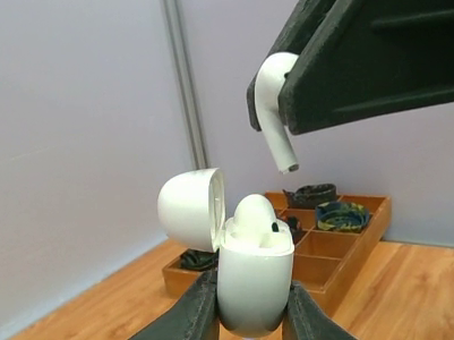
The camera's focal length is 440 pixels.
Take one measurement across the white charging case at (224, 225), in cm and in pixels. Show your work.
Actual size ≈ 4.9 cm
Edges: (191, 171), (281, 317)
Apparent size = √((281 - 191)² + (317 - 171)²) = 172 px
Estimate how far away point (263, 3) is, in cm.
79.8
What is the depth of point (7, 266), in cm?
66.3
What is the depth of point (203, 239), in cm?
12.0
